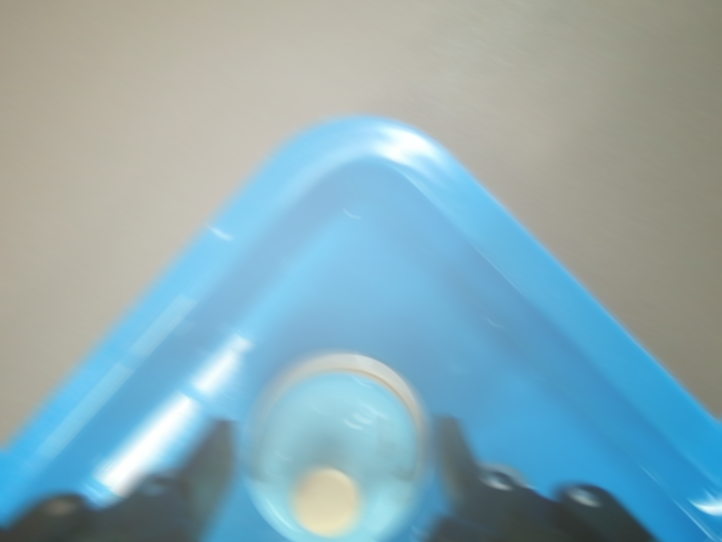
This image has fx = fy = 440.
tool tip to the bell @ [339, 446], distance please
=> ~1.3 in
